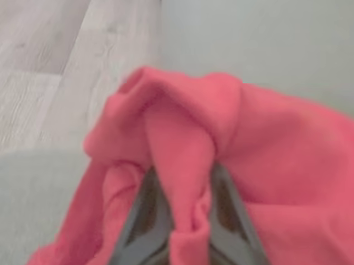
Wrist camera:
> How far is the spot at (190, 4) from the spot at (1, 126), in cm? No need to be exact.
50 cm or so.
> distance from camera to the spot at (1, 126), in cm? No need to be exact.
It's roughly 100 cm from the lens.
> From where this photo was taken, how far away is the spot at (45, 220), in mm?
Estimated at 337 mm.
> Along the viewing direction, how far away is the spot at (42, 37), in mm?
Roughly 1378 mm.
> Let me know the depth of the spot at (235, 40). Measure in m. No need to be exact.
I'd estimate 0.68 m.
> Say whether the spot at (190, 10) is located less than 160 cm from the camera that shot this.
Yep
